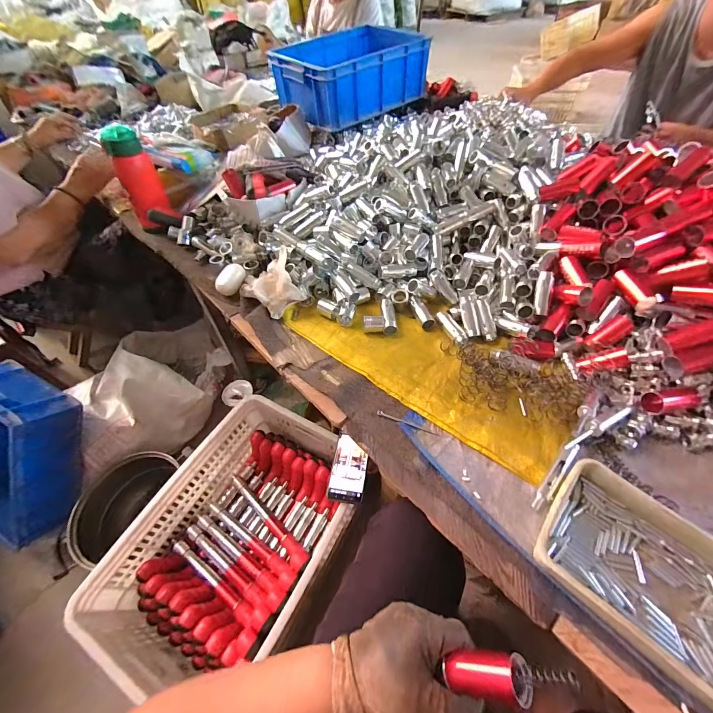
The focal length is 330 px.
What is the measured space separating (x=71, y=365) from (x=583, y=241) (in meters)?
1.73

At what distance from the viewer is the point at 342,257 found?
0.63 meters

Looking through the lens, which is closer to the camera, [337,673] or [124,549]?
[337,673]

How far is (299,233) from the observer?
2.164 ft

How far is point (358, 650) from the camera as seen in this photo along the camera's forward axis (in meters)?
0.30

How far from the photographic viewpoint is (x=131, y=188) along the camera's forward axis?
0.72 meters

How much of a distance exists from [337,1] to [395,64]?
1.08m

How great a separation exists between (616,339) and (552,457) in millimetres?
225

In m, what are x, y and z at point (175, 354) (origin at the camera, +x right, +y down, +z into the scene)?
(-0.694, -0.009, 1.246)

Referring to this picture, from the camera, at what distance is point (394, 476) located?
0.41 meters

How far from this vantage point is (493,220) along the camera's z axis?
2.194 feet

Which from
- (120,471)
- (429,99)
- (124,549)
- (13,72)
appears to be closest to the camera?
(124,549)

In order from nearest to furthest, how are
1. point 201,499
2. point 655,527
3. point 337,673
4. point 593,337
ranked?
point 337,673 < point 655,527 < point 593,337 < point 201,499

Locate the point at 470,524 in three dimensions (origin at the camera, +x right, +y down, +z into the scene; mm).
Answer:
(131, 193, 375)

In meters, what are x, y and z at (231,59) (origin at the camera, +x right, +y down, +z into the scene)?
(-0.642, -1.524, 1.670)

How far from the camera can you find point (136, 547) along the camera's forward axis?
69.8cm

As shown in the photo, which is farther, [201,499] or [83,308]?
[83,308]

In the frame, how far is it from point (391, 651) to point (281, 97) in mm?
1298

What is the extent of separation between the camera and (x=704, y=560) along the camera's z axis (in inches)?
13.49

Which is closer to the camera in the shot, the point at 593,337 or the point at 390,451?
the point at 390,451

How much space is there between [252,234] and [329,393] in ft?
1.36

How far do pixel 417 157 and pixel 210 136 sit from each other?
0.54 m

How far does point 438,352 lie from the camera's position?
1.768ft
